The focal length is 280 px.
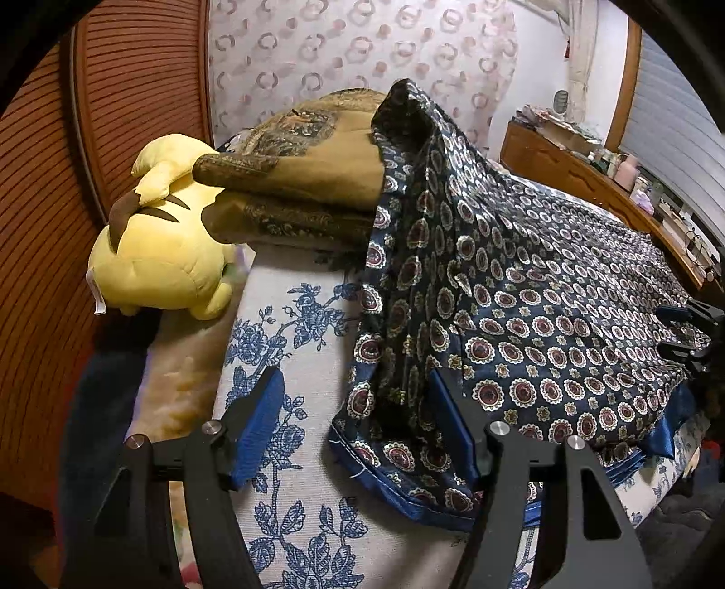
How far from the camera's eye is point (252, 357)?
0.417 ft

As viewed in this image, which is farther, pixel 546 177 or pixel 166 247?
pixel 546 177

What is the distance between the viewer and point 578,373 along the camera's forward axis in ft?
0.408

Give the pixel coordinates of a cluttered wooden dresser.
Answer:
(589, 172)

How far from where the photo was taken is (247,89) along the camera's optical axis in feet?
4.580

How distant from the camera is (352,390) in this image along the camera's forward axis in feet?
0.347

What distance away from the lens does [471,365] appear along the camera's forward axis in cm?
12.6

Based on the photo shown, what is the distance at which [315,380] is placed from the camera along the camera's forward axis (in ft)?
0.406

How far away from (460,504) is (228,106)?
222.5 cm

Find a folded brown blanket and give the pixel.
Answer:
(308, 181)

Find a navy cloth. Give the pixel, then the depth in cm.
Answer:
(521, 317), 15.2 cm

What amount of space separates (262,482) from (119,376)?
388mm

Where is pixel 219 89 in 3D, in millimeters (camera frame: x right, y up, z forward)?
(-945, 1499, 1343)

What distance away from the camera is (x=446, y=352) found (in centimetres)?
12.5

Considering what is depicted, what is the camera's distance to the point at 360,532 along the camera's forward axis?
8.1 centimetres

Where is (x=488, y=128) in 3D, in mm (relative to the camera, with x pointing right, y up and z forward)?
(1045, 1371, 1686)

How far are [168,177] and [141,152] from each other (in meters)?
0.134

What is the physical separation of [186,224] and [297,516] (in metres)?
0.396

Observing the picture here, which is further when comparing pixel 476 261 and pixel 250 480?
pixel 476 261

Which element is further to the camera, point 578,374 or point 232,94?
point 232,94

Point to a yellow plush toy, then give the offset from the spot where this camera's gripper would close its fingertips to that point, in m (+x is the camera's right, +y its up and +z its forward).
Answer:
(159, 263), offset (-0.258, 0.089, 0.171)
